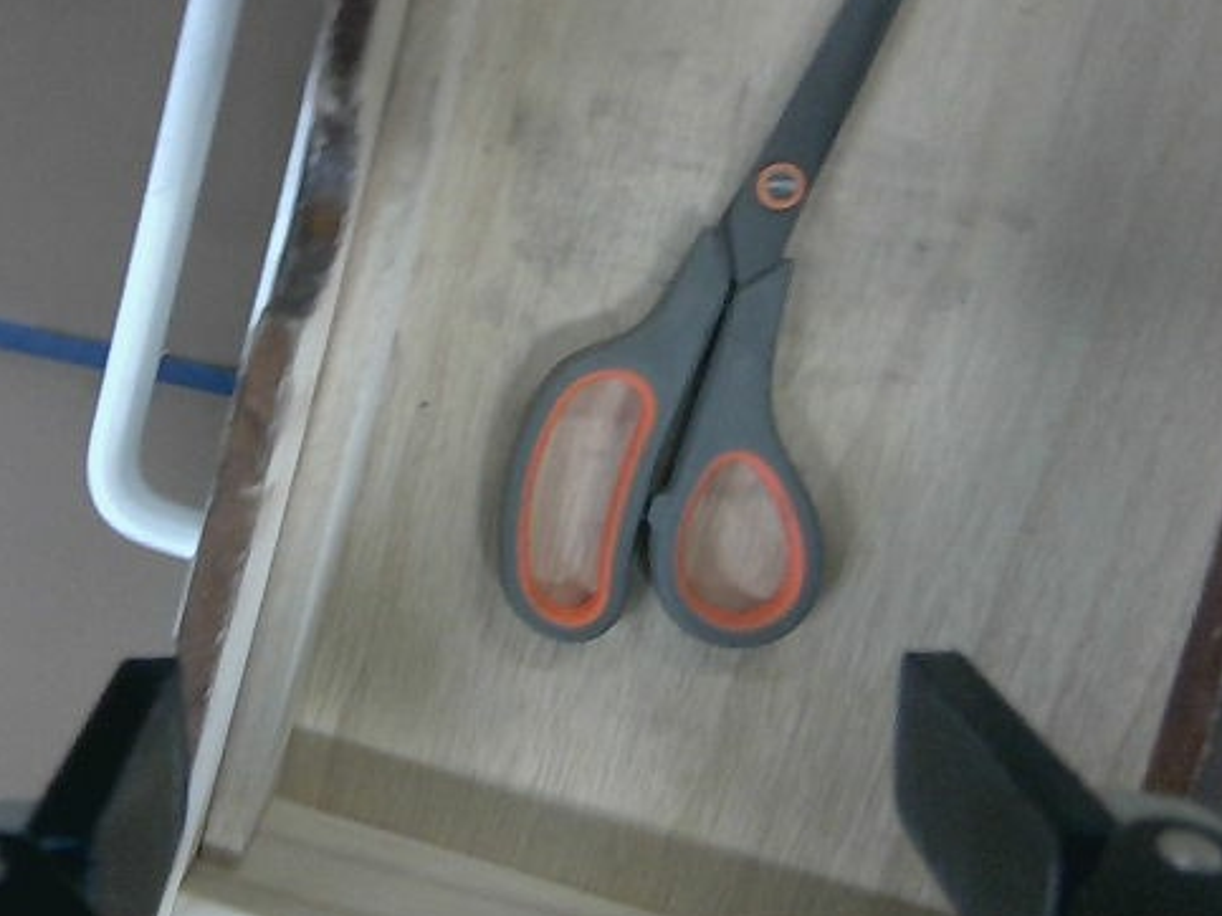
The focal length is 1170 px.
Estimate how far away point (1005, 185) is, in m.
0.273
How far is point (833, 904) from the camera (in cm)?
29.1
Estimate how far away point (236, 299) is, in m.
0.403
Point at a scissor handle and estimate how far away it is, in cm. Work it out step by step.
Pixel: (600, 418)
Endpoints: (531, 399), (665, 444)
Span in the image = sqrt((665 - 531)^2 + (444 - 399)^2) = 141 px
Physical span: about 3.3 cm
Distance from the camera = focal length * physical span / span in the image = 1170 * 3.3 / 141 = 27.4 cm
